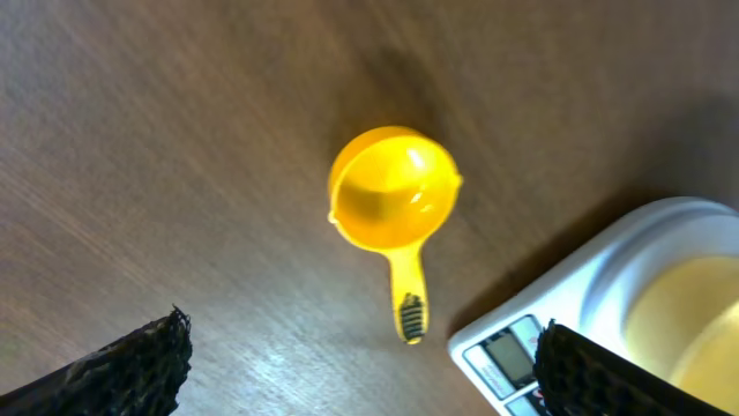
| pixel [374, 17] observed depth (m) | 0.188 |
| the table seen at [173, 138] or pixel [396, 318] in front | table seen at [173, 138] |
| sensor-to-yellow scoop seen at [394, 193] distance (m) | 0.217 |
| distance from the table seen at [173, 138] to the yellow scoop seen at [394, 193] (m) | 0.119 |
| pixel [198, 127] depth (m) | 0.187 |
